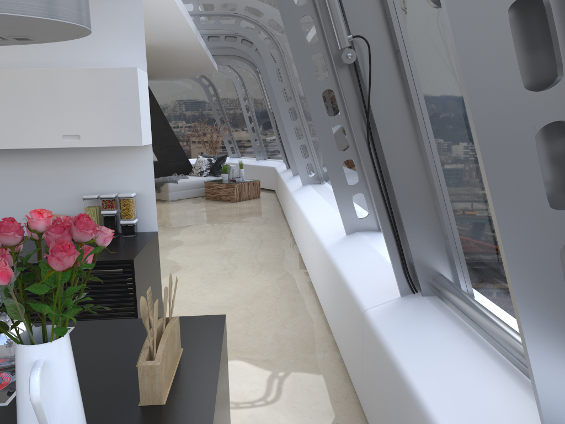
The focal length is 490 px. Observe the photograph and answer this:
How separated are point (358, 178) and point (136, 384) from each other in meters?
2.91

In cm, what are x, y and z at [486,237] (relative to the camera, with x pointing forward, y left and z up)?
(206, -86, -11)

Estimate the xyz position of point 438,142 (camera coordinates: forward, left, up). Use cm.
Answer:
(226, -72, 32)

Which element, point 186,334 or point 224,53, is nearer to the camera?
point 186,334

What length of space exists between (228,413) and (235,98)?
1202cm

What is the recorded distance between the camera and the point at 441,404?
1724 millimetres

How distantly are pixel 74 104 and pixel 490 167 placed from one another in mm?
2853

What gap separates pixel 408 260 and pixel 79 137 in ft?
7.47

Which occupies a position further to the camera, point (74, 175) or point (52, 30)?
point (74, 175)

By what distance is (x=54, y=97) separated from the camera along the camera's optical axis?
3.22 m

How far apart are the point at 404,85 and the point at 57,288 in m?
1.87

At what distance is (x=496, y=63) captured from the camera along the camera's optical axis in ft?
3.70

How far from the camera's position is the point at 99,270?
295 cm

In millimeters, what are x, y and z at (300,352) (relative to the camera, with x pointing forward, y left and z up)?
(3574, -135, -1026)

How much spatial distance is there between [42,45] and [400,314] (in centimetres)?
304

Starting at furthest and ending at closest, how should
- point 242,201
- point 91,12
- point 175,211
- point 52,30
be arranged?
point 242,201 → point 175,211 → point 91,12 → point 52,30

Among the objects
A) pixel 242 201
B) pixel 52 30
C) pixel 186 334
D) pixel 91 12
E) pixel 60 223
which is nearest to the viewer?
pixel 60 223

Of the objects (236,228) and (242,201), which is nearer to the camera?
(236,228)

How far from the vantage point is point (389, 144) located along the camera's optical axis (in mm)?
2424

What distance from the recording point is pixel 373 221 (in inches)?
163

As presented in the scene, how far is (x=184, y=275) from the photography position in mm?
5492

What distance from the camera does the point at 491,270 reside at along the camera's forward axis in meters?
2.12

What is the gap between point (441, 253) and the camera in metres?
2.54
